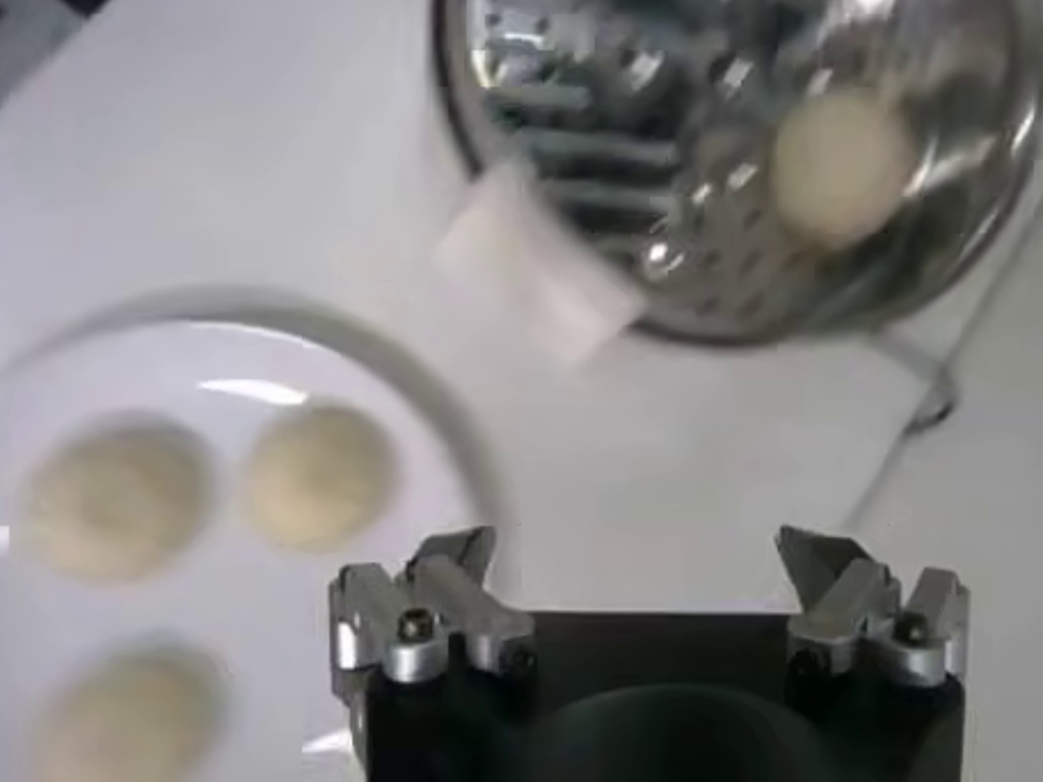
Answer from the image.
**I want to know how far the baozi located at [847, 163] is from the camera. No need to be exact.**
37cm.

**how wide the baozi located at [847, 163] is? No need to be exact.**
7cm.

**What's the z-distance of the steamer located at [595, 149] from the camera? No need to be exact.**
37cm.

